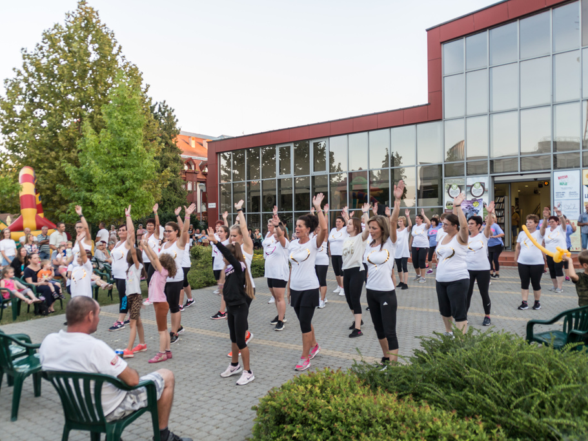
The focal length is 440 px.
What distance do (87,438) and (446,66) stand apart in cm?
1948

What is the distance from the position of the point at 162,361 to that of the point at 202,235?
53.0 ft

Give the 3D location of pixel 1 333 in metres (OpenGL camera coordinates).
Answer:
(-3.00, -1.16, -4.57)

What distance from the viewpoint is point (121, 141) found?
2027cm

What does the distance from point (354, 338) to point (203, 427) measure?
11.3 ft

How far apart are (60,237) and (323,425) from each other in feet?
48.6

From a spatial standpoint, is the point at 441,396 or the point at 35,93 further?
the point at 35,93

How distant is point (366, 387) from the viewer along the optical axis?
12.0ft

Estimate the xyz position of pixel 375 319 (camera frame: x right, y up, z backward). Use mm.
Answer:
(1002, -1213, -5284)

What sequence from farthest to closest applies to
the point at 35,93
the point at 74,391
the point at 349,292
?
the point at 35,93
the point at 349,292
the point at 74,391

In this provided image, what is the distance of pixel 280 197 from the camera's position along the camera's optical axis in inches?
975

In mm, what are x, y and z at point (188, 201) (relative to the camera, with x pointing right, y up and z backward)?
(-10307, 1901, -43087)

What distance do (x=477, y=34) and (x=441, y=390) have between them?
1886 centimetres

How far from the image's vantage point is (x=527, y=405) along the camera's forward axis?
3.06 metres

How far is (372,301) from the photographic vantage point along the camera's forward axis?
5.32 metres

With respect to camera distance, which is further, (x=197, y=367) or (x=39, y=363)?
(x=197, y=367)

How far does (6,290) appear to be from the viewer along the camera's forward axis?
31.9 feet

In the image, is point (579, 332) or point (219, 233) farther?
point (219, 233)

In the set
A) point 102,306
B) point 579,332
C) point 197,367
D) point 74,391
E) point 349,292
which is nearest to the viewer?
point 74,391

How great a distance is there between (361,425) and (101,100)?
23.5m

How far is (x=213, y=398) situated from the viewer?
492cm

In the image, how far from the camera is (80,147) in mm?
19914

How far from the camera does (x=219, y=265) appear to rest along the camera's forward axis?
1033 centimetres
